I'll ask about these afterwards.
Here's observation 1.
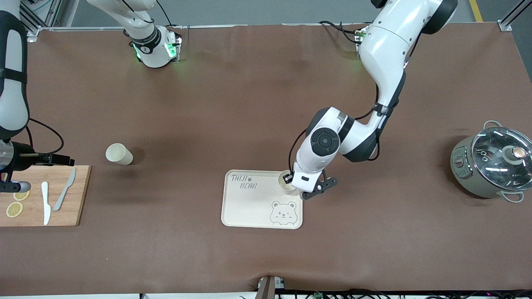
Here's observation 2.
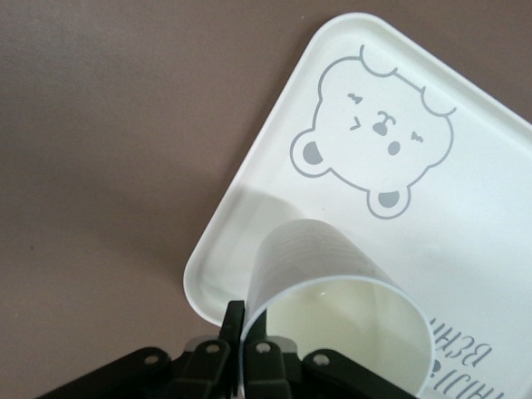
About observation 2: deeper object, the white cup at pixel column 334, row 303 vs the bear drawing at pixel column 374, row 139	The bear drawing.
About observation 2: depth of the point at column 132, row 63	8.5 inches.
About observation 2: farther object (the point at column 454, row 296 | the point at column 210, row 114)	The point at column 454, row 296.
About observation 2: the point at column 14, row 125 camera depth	8.5 inches.
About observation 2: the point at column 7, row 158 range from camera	8.6 inches.
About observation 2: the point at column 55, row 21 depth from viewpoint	8.2 inches.
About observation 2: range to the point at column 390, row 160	9.3 inches.
